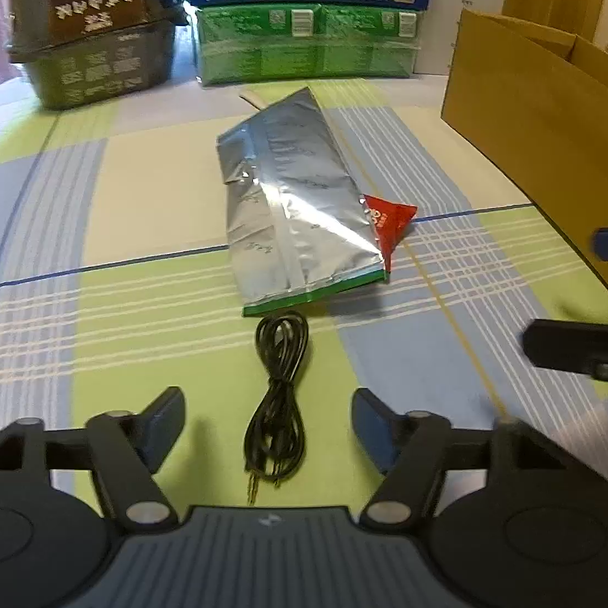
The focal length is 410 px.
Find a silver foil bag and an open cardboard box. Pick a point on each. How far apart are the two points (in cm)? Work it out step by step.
Silver foil bag: pixel (293, 202), depth: about 22.5 cm
Open cardboard box: pixel (580, 136), depth: about 22.7 cm
Gap in the image plane: about 22.9 cm
Depth gap = 22.7 - 22.5 = 0.2 cm
Straight-line distance = sqrt(gap in the image plane^2 + depth gap^2) = sqrt(22.9^2 + 0.2^2) = 22.9 cm
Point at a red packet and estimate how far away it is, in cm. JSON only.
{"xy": [390, 222], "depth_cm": 25.4}
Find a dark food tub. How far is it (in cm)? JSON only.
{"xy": [95, 26], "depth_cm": 32.0}
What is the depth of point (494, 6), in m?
0.389
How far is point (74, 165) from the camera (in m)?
0.322
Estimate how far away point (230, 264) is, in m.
0.252
